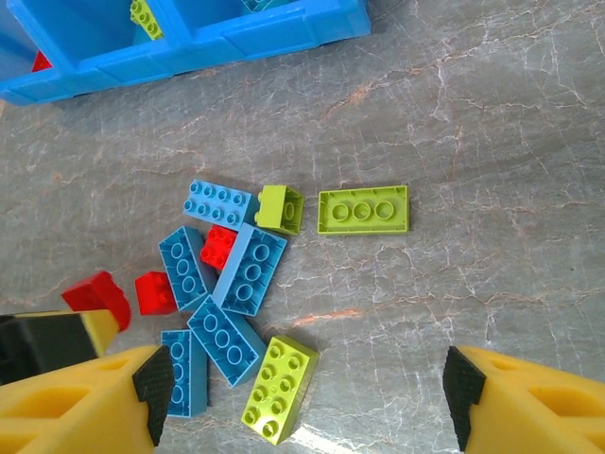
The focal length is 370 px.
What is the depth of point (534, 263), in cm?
22.0
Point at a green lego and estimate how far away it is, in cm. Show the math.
Location: (288, 364)
Endpoints: (262, 435), (297, 342)
Apparent size = √((297 − 262)² + (435 − 342)²) = 99 px
Real size ≈ 6.5 cm
Distance from the camera = focal length × real size / apparent size = 370 × 6.5 / 99 = 24.3 cm
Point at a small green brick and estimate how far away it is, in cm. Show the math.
Location: (280, 213)
Endpoints: (276, 231), (283, 185)
Apparent size = √((283 − 276)² + (231 − 185)²) = 47 px
Real size ≈ 3.4 cm
Distance from the camera = focal length × real size / apparent size = 370 × 3.4 / 47 = 26.8 cm
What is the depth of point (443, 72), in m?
0.27
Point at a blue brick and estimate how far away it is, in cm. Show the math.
Location: (230, 340)
Endpoints: (202, 304), (254, 374)
Apparent size = √((254 − 202)² + (374 − 304)²) = 87 px
Real size ≈ 6.8 cm
Distance from the camera = focal length × real size / apparent size = 370 × 6.8 / 87 = 28.9 cm
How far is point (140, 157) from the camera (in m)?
0.39
